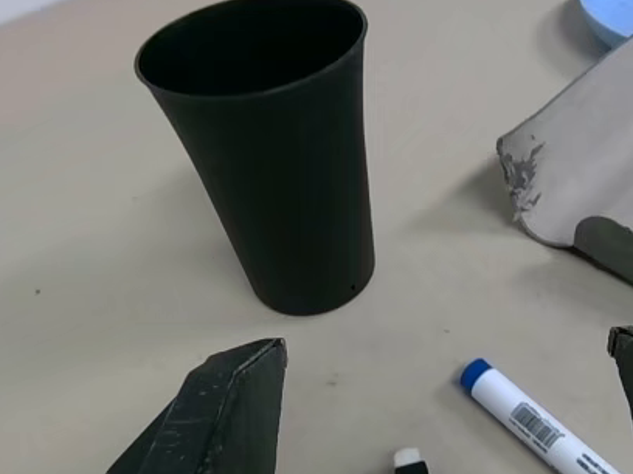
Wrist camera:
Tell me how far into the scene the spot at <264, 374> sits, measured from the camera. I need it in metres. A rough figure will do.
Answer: About 0.09 m.
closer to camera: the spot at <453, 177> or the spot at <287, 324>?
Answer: The spot at <287, 324>.
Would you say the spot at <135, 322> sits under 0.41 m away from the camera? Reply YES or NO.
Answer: YES.
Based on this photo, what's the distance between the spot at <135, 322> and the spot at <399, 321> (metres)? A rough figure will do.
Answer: About 0.11 m.
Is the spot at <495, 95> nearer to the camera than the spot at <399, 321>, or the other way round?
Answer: The spot at <399, 321>.
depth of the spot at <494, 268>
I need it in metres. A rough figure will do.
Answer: About 0.26 m.
